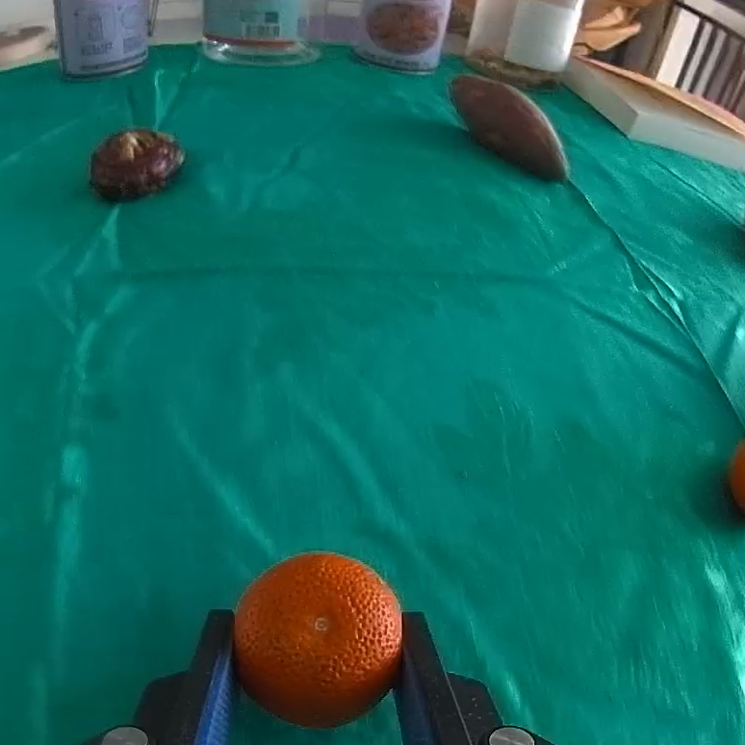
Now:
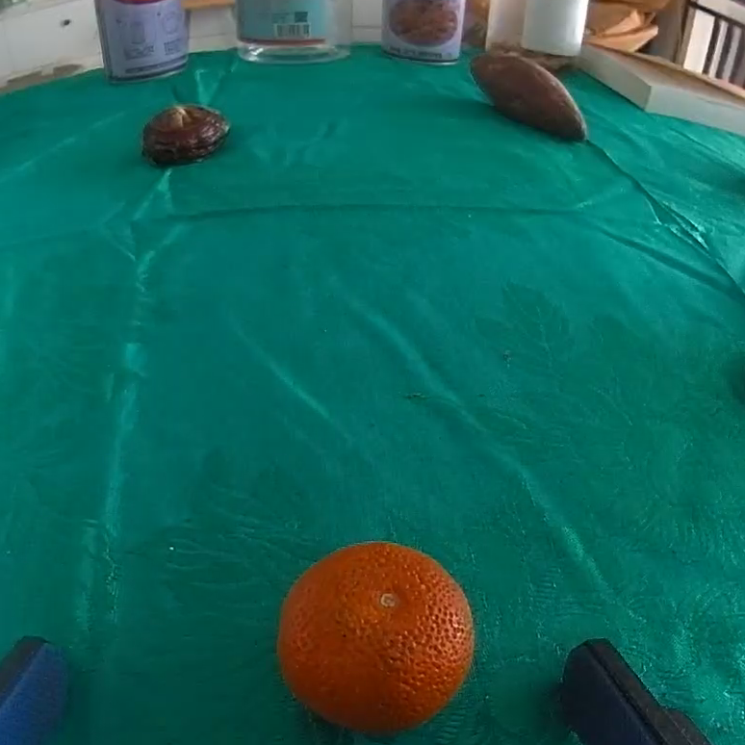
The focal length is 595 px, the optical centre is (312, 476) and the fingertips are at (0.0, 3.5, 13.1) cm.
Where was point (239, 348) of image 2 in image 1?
[183, 462]
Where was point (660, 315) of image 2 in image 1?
[627, 414]
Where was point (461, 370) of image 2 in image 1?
[415, 493]
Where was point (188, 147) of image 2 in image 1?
[137, 183]
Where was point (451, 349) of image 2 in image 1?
[406, 467]
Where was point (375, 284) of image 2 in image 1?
[331, 379]
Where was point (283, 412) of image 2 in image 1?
[228, 545]
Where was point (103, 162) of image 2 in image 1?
[47, 191]
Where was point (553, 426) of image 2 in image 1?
[505, 562]
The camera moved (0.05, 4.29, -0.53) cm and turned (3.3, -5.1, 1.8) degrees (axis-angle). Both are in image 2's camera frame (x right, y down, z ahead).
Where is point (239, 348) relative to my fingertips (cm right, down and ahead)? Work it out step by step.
In image 1: (183, 462)
Lens distortion: small
Corrected for the turn = (183, 462) rotated by (-3.3, 5.1, -1.8) degrees = (238, 499)
Disparity in y = 499 - 348 = 151 px
Pixels from centre = 499 - 476 = 23 px
Depth = (focal length * move down - pixels from centre * move ahead) / disparity = (595 * 4.29 - 23 * (-0.53)) / 151 = (2552.55 - (-12.19)) / 151 = 2564.74 / 151 = 17.0 cm
Right of the camera = (x - centre x) * depth / focal length = (239 - 312) * 17.0 / 595 = -2.1 cm
Down from the camera = (y - centre y) * depth / focal length = (348 - 476) * 17.0 / 595 = -3.7 cm
Offset = (right, down, depth) - fingertips = (-2.1, -3.7, 17.0) - (0.0, 3.5, 13.1) = (-2.1, -7.2, 3.9) cm
Is that point where the fingertips would close? no
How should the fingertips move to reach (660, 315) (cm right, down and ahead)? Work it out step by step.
In image 1: (627, 414)
Lens distortion: too large to triangulate
Estimated depth ~ 18.1 cm
Right of the camera ~ 12.5 cm
Down from the camera ~ -5.8 cm
Offset = (right, down, depth) - fingertips = (12.5, -5.8, 18.1) - (0.0, 3.5, 13.1) = (12.5, -9.3, 5.0) cm
Is that point where the fingertips would close? no
